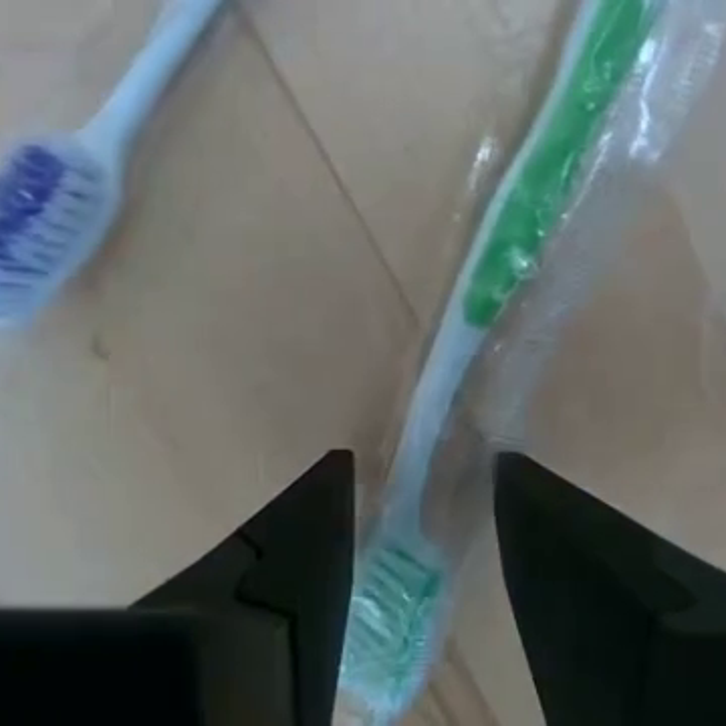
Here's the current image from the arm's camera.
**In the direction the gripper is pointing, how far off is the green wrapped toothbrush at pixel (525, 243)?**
Ignoring sideways offset, the green wrapped toothbrush at pixel (525, 243) is ahead of the fingertips along the tool axis by 0.6 cm.

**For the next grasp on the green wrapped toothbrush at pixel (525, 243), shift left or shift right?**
With the gripper as reference, the green wrapped toothbrush at pixel (525, 243) sits to the right.

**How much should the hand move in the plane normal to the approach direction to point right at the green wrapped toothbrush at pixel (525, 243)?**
The alignment correction needed for the green wrapped toothbrush at pixel (525, 243) in the gripper frame is 1.5 cm right and 3.8 cm up.

